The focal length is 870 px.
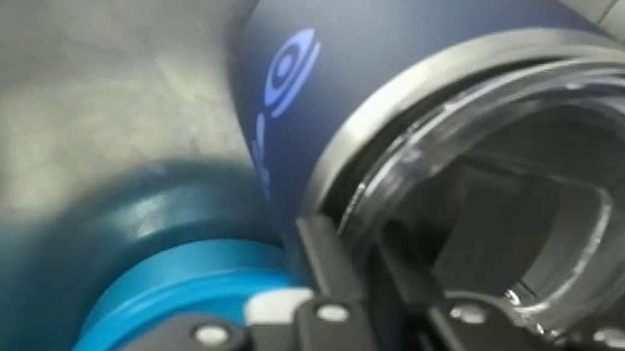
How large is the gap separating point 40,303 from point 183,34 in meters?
0.107

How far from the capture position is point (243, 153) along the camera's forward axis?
10.97 inches

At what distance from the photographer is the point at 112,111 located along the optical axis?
0.865 feet

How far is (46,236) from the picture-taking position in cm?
27.8

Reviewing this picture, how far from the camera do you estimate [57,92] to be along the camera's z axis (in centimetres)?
25.7

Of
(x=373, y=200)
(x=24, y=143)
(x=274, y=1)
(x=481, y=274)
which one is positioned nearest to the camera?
(x=373, y=200)

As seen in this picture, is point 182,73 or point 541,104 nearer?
point 541,104

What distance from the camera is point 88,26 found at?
0.820ft

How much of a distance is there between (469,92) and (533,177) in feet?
0.117

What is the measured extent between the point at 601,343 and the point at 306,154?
0.075m

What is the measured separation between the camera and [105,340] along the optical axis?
0.239 meters

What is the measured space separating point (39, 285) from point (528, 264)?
164mm

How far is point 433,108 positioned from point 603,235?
0.060 metres

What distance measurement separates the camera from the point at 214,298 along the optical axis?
244 mm

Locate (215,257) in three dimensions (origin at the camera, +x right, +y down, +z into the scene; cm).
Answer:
(-3.1, 2.6, 27.3)

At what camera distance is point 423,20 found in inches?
7.28

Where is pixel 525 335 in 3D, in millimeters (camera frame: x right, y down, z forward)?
(30, 23, 129)

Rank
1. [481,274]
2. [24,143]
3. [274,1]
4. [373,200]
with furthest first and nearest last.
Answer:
[24,143]
[274,1]
[481,274]
[373,200]

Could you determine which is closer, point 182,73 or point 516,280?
point 516,280

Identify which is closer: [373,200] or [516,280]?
[373,200]

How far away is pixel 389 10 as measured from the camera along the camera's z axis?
195 mm

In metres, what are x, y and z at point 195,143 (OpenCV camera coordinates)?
(-0.038, -0.010, 0.274)

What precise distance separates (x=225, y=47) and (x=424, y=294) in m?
0.140
